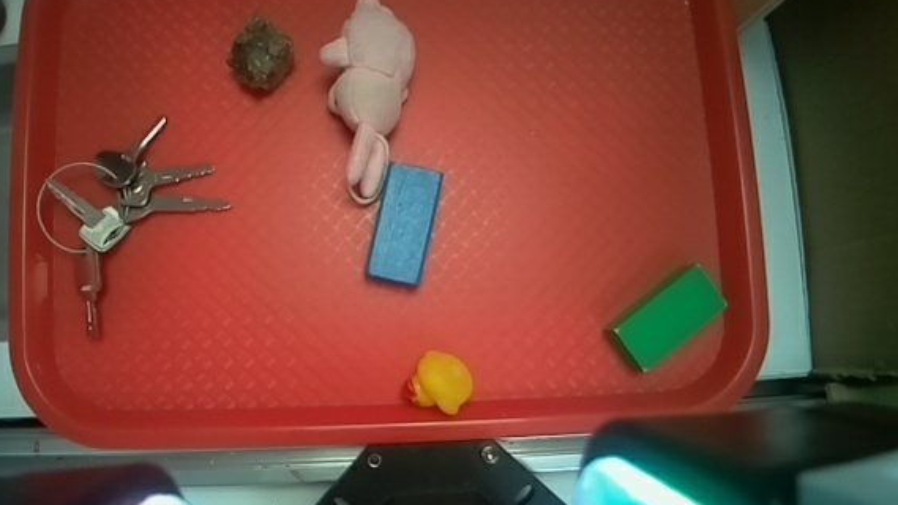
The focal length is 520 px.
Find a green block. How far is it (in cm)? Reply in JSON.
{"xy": [668, 317], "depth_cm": 27.2}
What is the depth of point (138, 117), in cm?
27.8
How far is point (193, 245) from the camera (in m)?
0.276
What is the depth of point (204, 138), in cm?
27.9
